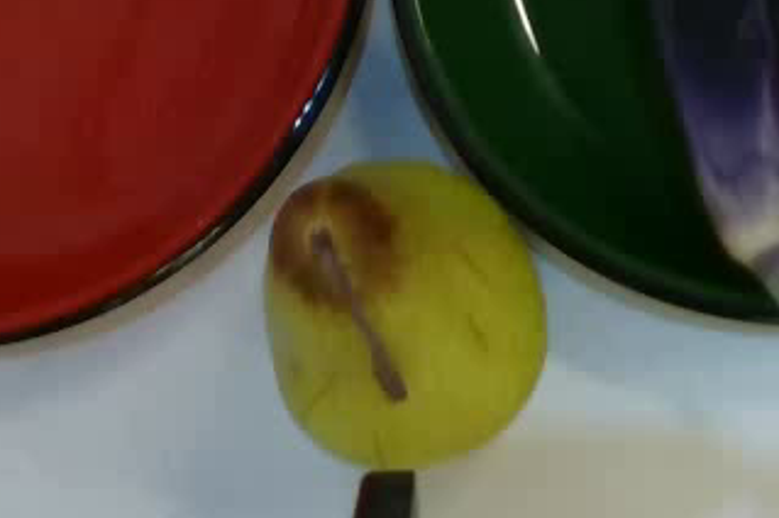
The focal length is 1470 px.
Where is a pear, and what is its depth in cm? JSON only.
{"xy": [401, 284], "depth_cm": 33.4}
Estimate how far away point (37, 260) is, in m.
0.43
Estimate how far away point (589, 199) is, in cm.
39.5
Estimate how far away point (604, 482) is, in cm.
40.3
